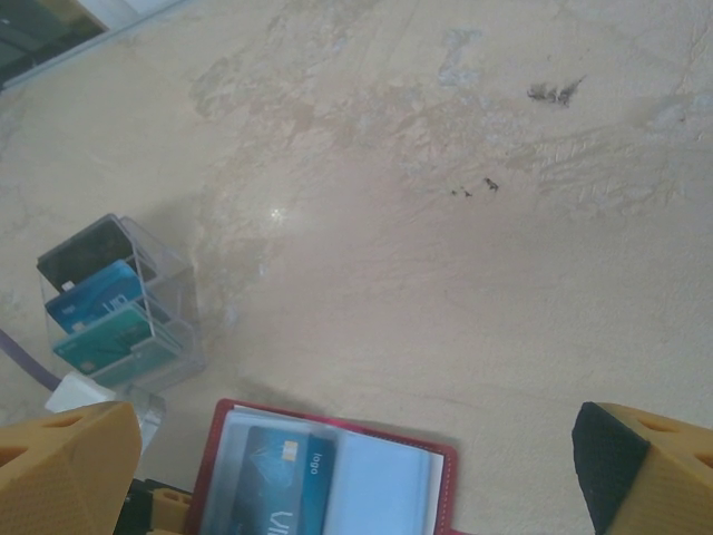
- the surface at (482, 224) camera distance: 28cm
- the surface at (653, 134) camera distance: 26cm
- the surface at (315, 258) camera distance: 33cm
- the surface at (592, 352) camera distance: 23cm
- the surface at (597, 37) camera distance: 29cm
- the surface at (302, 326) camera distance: 31cm
